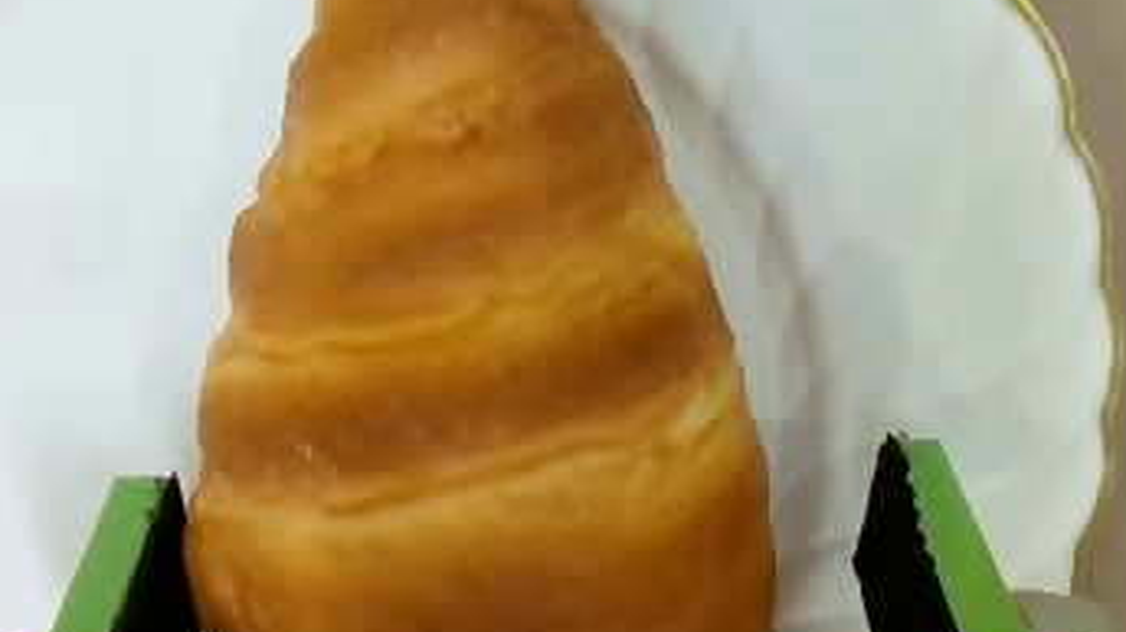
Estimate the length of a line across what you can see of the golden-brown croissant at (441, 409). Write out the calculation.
Real size ≈ 6.1 cm
Opposite edges: (198, 409), (747, 409)
Size in pixels = 747 - 198 = 549 px
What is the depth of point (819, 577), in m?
0.151
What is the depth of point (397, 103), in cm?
12.3
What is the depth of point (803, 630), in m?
0.153
